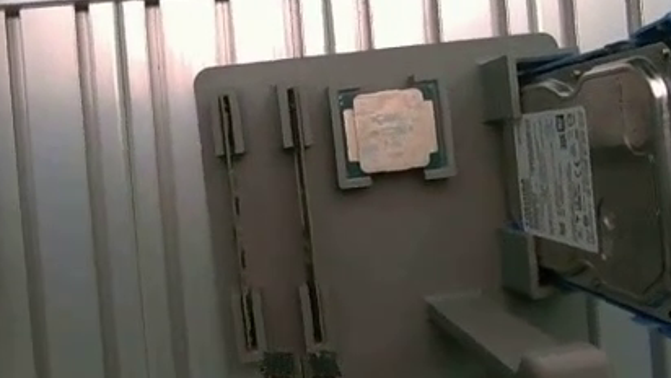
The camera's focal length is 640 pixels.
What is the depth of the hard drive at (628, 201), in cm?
24.8
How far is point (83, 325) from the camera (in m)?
0.363
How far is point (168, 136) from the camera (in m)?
0.367
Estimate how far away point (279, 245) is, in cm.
35.9
